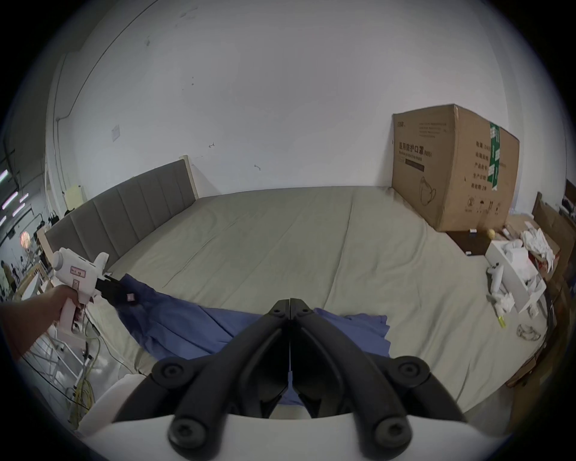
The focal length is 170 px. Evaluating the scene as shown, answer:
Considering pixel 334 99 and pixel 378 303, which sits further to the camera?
pixel 334 99

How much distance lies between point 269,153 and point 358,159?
1.921 feet

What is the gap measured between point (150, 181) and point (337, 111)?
4.062 feet

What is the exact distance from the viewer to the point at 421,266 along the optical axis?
0.381 m

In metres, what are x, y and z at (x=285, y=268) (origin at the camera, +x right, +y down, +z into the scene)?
(-0.006, 0.103, 0.462)

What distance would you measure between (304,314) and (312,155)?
1.087m

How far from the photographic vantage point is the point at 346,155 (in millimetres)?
981

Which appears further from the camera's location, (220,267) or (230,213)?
(230,213)

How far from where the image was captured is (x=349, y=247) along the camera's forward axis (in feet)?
1.653

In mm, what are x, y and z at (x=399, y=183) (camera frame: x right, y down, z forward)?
(686, -291, 882)

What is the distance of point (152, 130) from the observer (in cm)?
103.8

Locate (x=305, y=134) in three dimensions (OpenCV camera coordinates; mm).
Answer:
(113, -602, 960)

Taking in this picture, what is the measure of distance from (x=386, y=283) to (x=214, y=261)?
0.507m

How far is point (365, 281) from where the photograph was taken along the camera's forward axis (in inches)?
14.99

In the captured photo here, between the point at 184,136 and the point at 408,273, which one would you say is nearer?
the point at 408,273

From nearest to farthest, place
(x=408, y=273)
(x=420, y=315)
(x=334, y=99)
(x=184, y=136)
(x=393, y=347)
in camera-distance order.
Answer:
(x=393, y=347) → (x=420, y=315) → (x=408, y=273) → (x=334, y=99) → (x=184, y=136)

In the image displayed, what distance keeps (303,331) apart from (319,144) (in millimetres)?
1098

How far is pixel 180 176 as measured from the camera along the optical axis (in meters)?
1.079

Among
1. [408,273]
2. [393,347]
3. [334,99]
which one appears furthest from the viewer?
[334,99]

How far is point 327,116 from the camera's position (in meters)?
0.877

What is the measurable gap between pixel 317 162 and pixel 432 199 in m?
0.722

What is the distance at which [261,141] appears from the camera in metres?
1.025

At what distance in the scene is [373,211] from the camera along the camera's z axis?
27.67 inches
